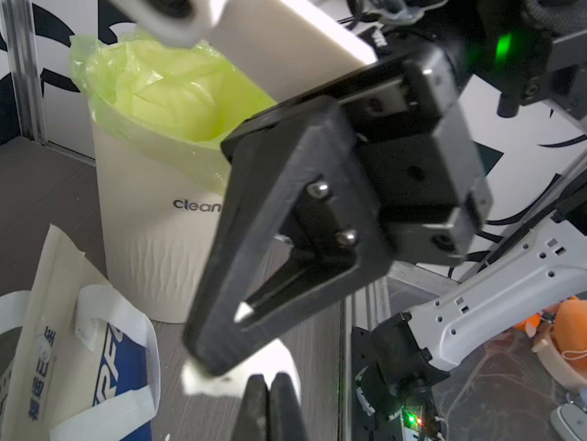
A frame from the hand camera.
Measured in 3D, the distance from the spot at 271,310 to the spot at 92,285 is 19.1 centimetres.
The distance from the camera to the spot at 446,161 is 11.1 centimetres.
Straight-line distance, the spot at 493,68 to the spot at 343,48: 10.5 centimetres.
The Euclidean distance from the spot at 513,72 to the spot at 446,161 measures 9.8 centimetres.
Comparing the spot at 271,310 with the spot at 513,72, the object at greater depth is the spot at 513,72.
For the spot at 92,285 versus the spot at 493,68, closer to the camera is the spot at 493,68.
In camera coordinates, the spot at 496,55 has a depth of 17.0 centimetres.
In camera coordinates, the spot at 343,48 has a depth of 11.2 centimetres.
